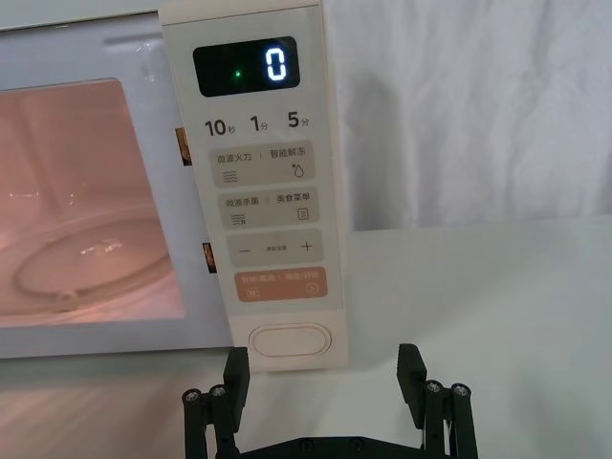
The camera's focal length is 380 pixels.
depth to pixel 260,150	8 inches.
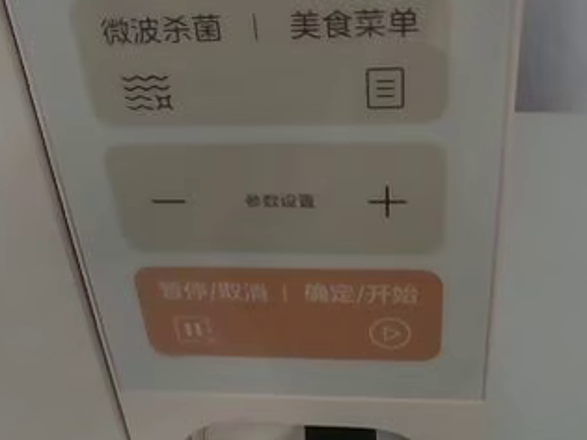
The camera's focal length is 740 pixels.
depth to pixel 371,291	5 inches.
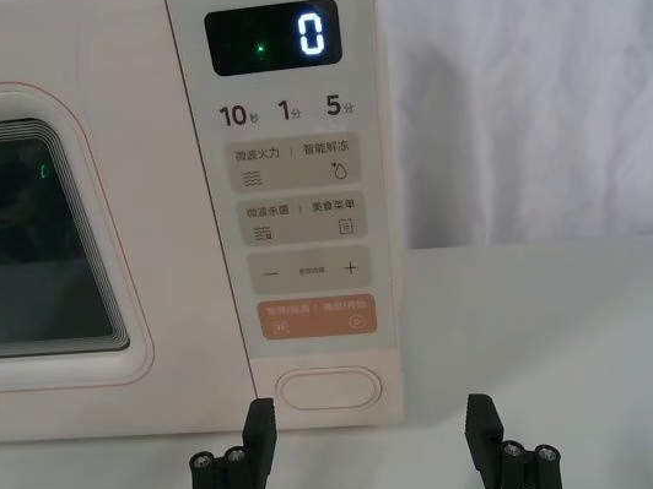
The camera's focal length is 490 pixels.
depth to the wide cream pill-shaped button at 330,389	10 inches.
